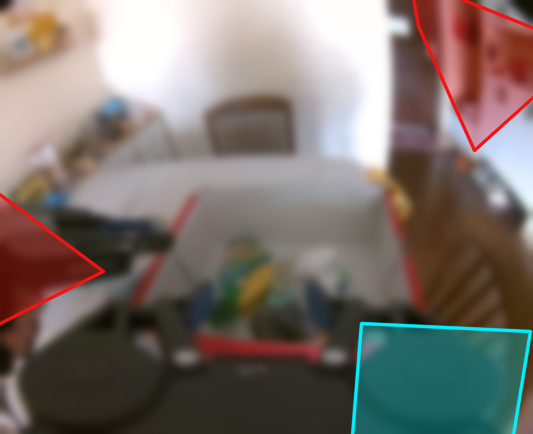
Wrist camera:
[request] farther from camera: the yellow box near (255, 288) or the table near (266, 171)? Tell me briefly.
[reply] The table is the farther one.
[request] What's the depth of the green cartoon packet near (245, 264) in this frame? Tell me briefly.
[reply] Estimated at 31.9 cm.
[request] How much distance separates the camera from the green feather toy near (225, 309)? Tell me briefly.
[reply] The camera is 28.5 cm from the green feather toy near (225, 309).
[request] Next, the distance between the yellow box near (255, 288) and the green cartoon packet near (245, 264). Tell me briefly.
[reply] About 3.8 cm.
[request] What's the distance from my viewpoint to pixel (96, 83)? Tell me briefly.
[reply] Somewhere near 103.1 cm.
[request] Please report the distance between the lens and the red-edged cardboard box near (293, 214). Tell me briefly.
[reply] That's 34.6 cm.
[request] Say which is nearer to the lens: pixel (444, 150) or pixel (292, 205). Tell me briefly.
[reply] Closer: pixel (292, 205)
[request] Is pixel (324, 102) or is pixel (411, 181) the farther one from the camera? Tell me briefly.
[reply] Pixel (411, 181) is the more distant one.
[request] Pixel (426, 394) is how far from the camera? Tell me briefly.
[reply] Around 3.6 cm.
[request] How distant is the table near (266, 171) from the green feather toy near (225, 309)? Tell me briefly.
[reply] Around 36.7 cm, point to point.
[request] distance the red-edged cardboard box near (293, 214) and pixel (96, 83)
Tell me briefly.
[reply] Looks like 149.4 cm.
